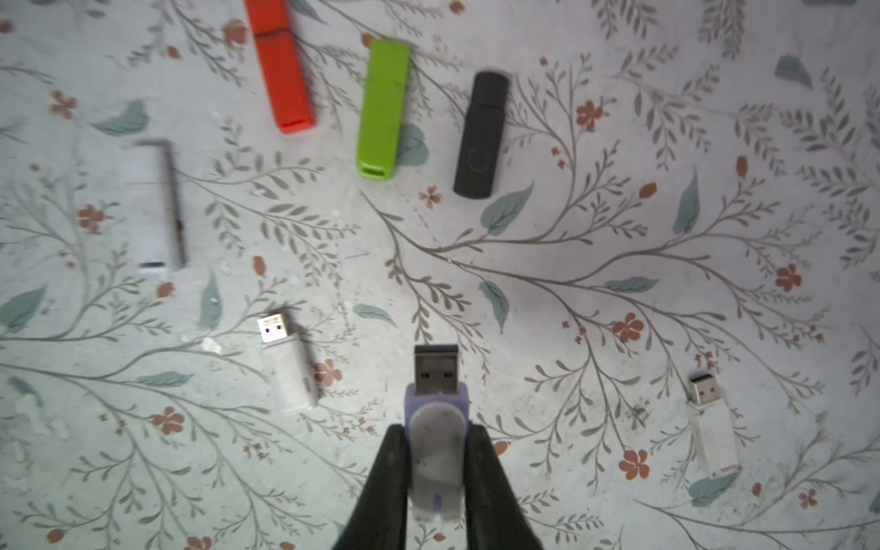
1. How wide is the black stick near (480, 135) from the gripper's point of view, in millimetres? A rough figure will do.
19 millimetres.
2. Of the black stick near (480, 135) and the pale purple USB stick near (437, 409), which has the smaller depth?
The pale purple USB stick.
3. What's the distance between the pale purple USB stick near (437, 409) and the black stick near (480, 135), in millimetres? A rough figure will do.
115 millimetres.
